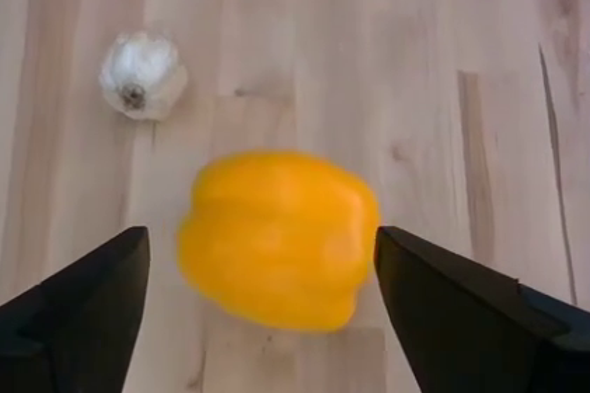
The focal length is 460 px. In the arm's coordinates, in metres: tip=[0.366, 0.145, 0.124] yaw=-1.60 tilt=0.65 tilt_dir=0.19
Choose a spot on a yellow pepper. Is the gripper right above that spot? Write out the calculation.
Yellow pepper: pixel (273, 240)
Where the gripper would land: (287, 269)
Gap right in the picture: about -0.005 m
Gap up in the picture: about 0.011 m
Picture right, in the arm's axes = (cos(yaw), sin(yaw)) = (cos(-1.60), sin(-1.60)) = (-0.029, -1.000)
Picture up, in the arm's axes = (-sin(yaw), cos(yaw)) = (1.000, -0.029)
Move = gap right * picture right + gap up * picture up = -0.005 * (-0.029, -1.000) + 0.011 * (1.000, -0.029) = (0.011, 0.005) m
New position = tip + move = (0.366, 0.145) + (0.011, 0.005) = (0.377, 0.150) m
Distance to move = sqrt(0.011^2 + 0.005^2) = 0.012 m
Lined up (within 0.02 m)? 0.012 < 0.02, so yes
